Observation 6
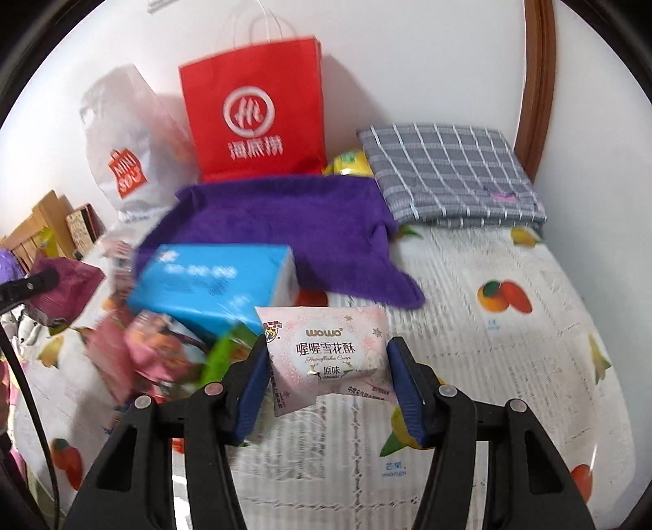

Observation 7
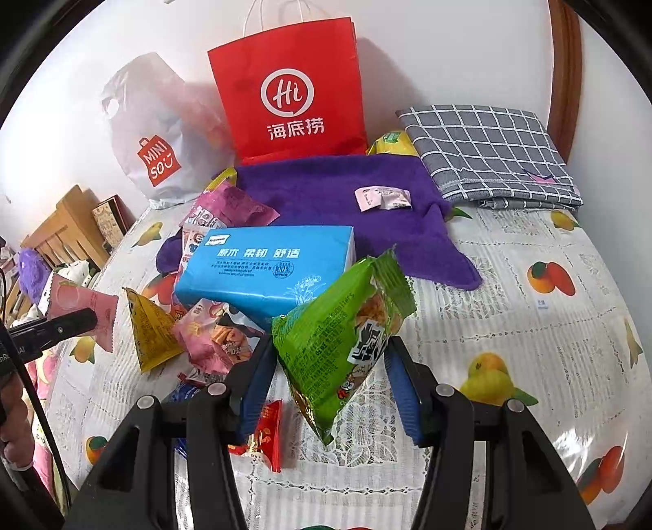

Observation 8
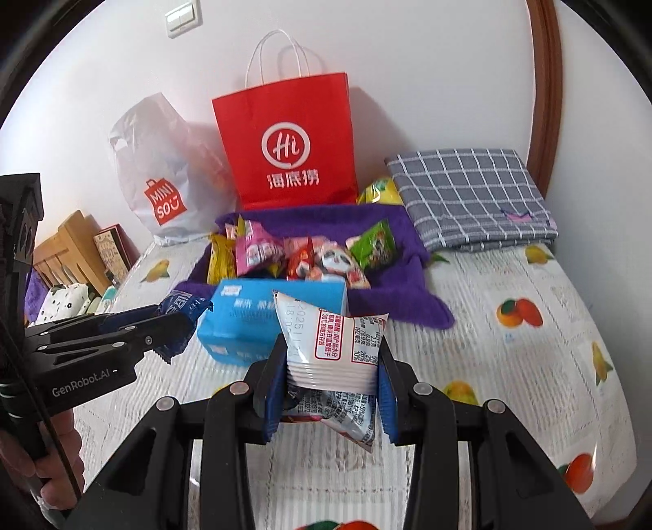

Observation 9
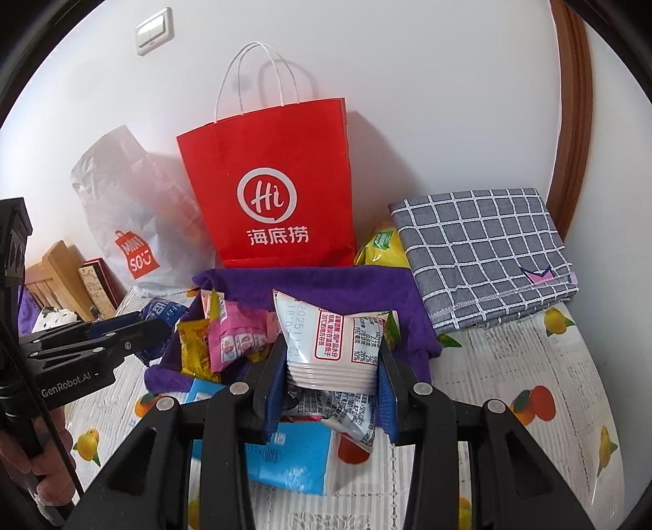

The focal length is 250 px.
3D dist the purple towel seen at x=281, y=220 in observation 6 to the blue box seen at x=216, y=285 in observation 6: 187 millimetres
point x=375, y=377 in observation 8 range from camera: 98 millimetres
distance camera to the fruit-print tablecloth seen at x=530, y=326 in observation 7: 182 millimetres
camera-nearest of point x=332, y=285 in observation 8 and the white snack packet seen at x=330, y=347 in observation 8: the white snack packet seen at x=330, y=347 in observation 8
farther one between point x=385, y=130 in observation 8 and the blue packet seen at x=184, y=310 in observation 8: point x=385, y=130 in observation 8
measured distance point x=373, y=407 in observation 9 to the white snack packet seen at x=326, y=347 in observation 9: 35 millimetres
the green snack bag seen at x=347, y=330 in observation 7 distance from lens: 91 millimetres
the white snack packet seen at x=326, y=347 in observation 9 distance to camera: 101 millimetres
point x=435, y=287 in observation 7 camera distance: 228 millimetres
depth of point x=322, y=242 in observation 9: 363 millimetres
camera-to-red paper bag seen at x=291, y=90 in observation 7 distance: 298 millimetres
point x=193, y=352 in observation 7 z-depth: 154 millimetres
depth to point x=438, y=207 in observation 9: 381 millimetres
